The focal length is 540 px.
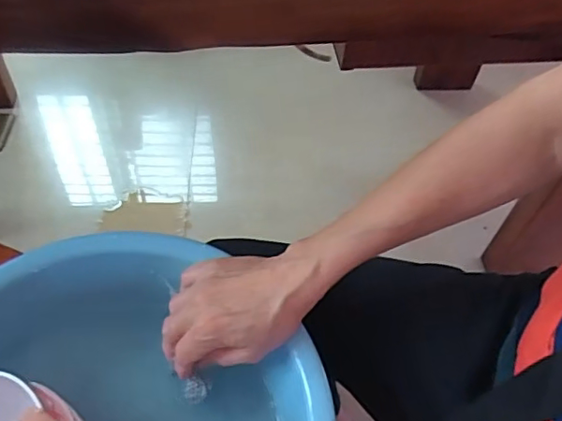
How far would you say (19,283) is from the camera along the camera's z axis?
44.5 centimetres

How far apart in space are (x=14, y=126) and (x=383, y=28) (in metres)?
1.086

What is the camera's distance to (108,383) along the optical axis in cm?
49.0

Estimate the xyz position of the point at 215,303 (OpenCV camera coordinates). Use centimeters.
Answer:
(-4.9, 6.8, 40.8)

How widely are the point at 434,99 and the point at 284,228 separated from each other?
0.585 m

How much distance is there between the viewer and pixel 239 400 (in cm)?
49.2

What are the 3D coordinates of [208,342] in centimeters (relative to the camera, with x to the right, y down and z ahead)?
(-5.3, 9.5, 40.0)

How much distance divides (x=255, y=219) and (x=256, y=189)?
6.7cm

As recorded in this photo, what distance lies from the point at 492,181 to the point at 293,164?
0.860 m

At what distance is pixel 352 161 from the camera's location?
1240mm

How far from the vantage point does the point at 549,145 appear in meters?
0.374

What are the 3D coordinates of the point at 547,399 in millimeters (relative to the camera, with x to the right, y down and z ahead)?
(156, 110, 324)

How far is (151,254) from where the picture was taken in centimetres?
47.3

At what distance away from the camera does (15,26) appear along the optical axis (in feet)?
1.329

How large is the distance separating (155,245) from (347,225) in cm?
17.3

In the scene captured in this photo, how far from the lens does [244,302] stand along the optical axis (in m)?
0.405

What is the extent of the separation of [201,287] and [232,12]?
0.708 ft

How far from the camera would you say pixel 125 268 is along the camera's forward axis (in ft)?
1.552
